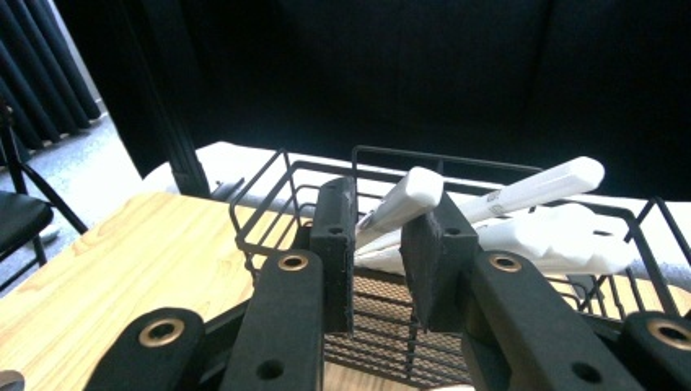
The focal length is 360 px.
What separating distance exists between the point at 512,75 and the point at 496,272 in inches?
41.29

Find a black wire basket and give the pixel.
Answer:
(263,186)

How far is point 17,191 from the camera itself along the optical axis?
809mm

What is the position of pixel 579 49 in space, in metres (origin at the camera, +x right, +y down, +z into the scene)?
(0.586, -0.369, 0.881)

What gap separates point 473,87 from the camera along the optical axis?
1011mm

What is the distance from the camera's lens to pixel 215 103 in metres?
1.356

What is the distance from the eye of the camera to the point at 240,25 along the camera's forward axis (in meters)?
1.132

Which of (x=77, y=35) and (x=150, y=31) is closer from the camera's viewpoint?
(x=77, y=35)

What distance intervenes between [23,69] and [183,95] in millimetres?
1073

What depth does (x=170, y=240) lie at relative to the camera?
1.245ft

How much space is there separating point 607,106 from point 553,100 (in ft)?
0.442

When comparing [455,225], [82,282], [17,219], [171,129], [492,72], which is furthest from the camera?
[171,129]

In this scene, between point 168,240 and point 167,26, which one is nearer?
point 168,240

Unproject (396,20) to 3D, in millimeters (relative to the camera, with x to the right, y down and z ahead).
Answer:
(141, -487, 975)

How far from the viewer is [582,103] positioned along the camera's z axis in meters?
0.953

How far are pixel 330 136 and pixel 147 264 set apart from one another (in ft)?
3.180

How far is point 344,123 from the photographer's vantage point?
1.215 metres

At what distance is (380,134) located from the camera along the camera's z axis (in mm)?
1195
